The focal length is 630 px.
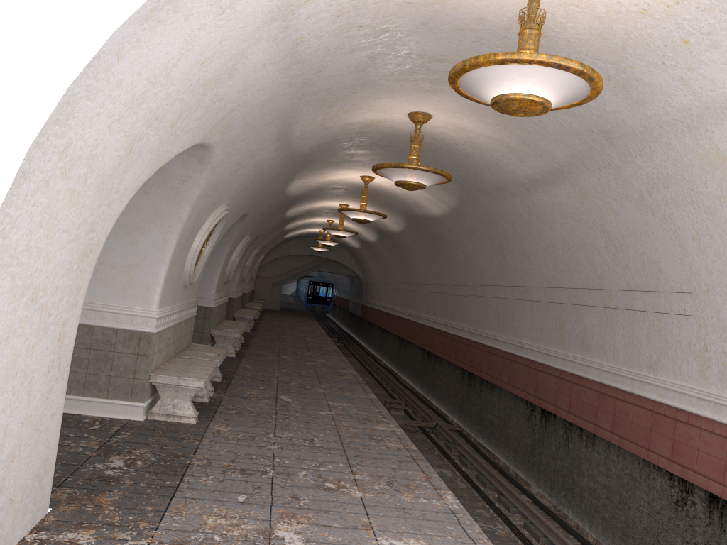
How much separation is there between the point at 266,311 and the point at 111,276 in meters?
24.2

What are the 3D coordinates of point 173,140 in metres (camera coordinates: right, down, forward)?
(-1.38, -0.96, 4.56)

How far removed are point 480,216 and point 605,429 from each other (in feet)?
14.8

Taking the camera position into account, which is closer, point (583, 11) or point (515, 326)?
point (583, 11)

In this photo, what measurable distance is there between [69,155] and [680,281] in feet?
19.2

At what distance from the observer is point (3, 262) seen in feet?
9.44

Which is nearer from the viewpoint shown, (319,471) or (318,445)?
(319,471)

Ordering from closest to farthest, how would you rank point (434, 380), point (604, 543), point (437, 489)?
point (437, 489), point (604, 543), point (434, 380)

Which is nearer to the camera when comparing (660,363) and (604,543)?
(660,363)

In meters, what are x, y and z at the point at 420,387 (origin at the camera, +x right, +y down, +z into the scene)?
(1.66, 3.33, 18.27)

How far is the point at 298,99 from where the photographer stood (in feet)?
20.4

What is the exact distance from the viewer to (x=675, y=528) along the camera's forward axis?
655 centimetres

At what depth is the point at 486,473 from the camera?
1010cm

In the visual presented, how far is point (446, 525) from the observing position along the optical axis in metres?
4.97

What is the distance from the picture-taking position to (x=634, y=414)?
739cm

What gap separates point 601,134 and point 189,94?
4.12m

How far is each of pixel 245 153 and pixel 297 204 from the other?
8.87 metres

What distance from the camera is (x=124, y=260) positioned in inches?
271

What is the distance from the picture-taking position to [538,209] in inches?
351

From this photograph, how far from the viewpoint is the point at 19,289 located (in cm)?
315

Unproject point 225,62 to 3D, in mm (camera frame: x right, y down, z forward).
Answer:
(-909, -1381, 4143)

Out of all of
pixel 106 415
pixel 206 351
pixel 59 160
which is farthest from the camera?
pixel 206 351

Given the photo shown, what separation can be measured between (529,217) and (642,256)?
248 centimetres
